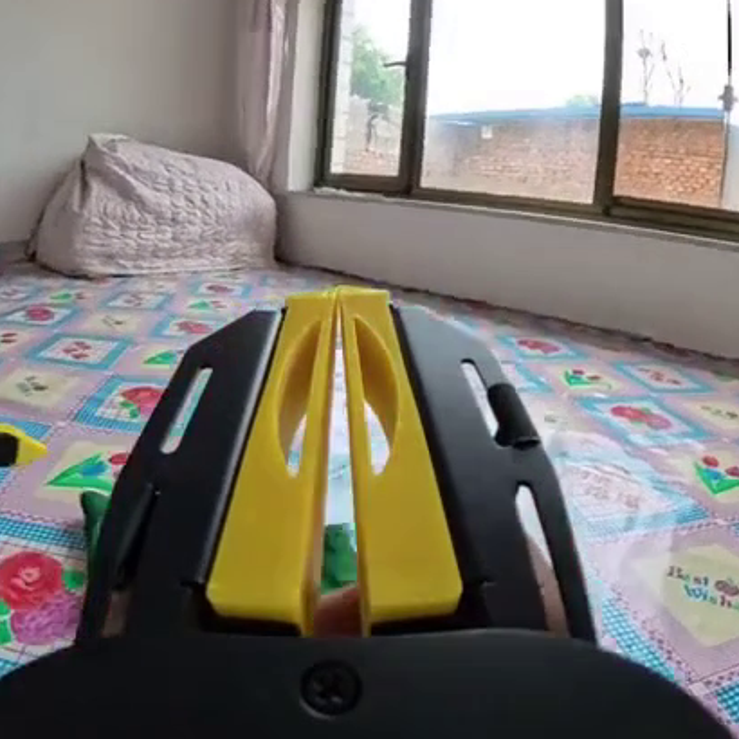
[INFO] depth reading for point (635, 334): 5 feet
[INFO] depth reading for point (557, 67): 5 feet
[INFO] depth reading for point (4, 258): 6 feet
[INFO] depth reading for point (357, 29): 7 feet
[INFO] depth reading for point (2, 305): 4 feet
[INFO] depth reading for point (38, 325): 4 feet
